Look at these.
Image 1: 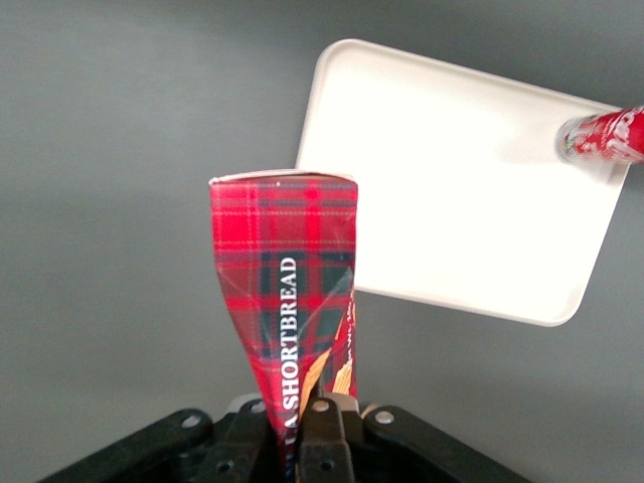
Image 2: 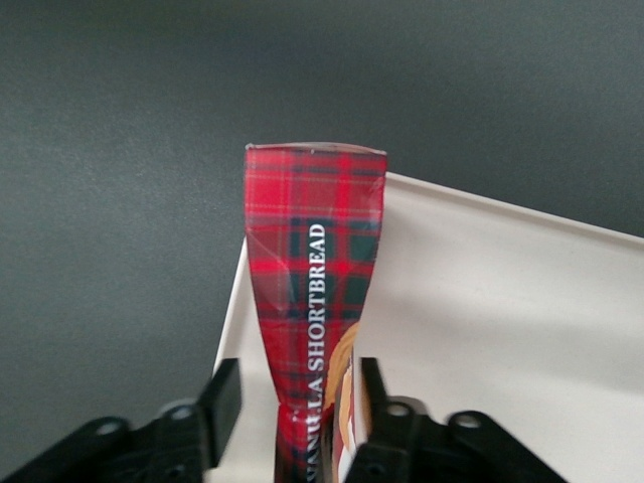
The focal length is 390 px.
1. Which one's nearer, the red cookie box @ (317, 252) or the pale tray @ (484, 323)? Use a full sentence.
Between the pale tray @ (484, 323) and the red cookie box @ (317, 252), the nearer to the camera turns out to be the red cookie box.
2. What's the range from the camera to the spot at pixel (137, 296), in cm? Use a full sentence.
The spot at pixel (137, 296) has a depth from the camera of 20.5 centimeters.
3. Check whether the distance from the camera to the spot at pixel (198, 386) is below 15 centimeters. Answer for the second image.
nope
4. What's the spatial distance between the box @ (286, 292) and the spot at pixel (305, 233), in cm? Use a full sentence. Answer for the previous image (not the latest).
From the box @ (286, 292) to the spot at pixel (305, 233) it is 1.6 centimeters.
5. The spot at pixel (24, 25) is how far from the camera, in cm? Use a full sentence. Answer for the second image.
The distance between the lens and the spot at pixel (24, 25) is 19.9 centimeters.
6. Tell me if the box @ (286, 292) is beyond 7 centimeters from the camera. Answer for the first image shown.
yep
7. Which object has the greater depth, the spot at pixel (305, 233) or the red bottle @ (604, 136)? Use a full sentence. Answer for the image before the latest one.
Of the spot at pixel (305, 233) and the red bottle @ (604, 136), the one farther from the camera is the red bottle @ (604, 136).
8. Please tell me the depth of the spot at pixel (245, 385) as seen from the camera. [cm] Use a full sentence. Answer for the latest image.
The spot at pixel (245, 385) appears at a camera distance of 21.0 centimeters.
